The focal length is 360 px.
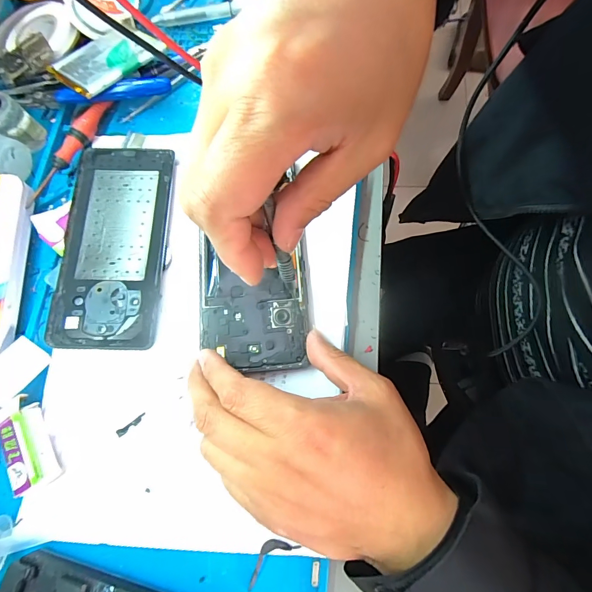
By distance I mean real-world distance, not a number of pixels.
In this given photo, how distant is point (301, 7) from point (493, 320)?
342mm

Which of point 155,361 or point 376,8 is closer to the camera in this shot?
point 376,8

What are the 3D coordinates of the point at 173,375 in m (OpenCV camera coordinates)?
(-0.084, 0.055, 0.245)

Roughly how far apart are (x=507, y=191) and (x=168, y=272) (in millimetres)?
289

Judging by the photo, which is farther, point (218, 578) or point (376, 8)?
point (218, 578)

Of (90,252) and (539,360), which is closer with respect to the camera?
(90,252)

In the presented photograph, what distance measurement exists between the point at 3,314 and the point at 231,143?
238 mm

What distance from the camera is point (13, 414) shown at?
0.756 ft

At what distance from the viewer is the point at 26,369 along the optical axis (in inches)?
9.56

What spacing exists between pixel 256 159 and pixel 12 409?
0.789 ft

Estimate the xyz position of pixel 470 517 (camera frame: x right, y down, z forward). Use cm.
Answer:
(8.5, 10.8, 17.3)

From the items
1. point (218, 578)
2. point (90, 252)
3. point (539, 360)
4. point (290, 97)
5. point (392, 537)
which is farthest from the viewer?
point (539, 360)

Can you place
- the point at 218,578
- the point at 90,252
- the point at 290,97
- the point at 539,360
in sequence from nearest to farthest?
the point at 290,97
the point at 218,578
the point at 90,252
the point at 539,360

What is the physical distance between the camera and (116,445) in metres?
0.233

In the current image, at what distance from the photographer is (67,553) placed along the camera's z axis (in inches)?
8.45

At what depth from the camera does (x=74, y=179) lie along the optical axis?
0.962 feet

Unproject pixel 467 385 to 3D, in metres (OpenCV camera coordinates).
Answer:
(0.186, 0.097, 0.387)

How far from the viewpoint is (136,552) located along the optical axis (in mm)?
215

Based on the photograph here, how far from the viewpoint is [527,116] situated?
0.898 ft

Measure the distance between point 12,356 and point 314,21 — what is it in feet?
0.880

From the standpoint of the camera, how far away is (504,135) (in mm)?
300

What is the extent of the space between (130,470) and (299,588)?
12.5 centimetres

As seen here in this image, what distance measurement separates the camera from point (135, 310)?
256 mm
